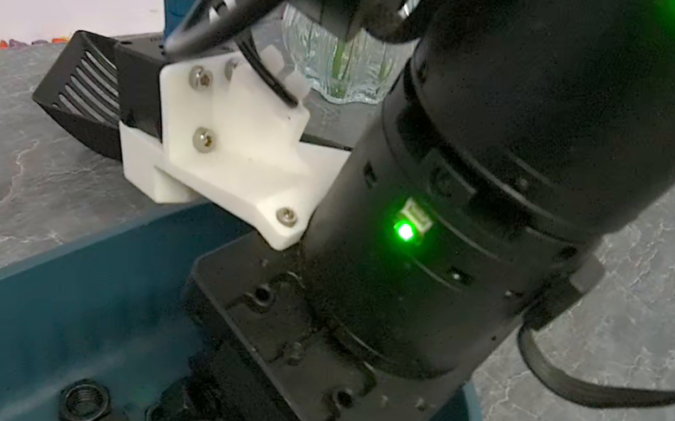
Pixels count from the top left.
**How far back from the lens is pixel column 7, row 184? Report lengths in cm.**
Roughly 34.2 centimetres from the viewpoint.

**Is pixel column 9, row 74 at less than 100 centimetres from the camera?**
yes

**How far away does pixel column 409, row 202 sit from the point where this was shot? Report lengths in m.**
0.117 metres, roughly.

